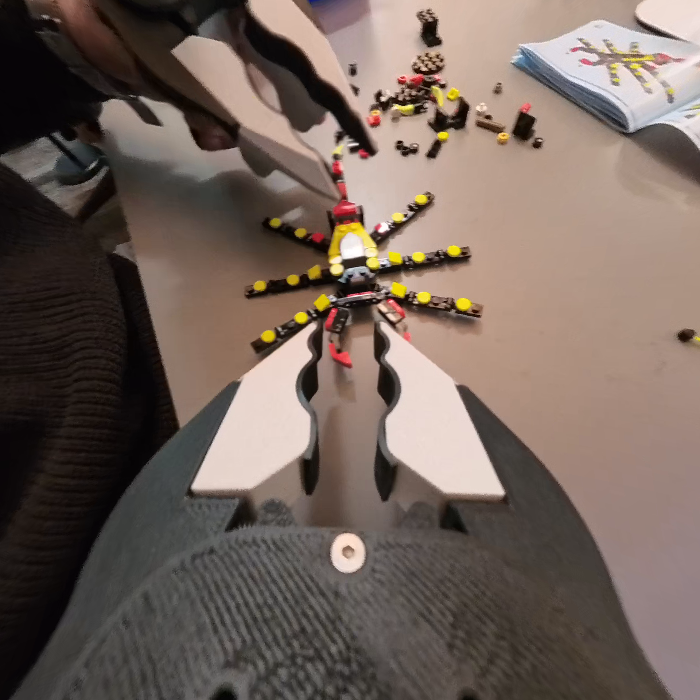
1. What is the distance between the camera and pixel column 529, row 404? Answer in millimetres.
Approximately 167mm.
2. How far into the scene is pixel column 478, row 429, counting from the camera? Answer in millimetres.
The camera is 78mm from pixel column 478, row 429.
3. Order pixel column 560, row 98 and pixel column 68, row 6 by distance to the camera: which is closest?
Pixel column 68, row 6 is in front.
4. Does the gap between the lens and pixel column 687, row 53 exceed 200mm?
yes
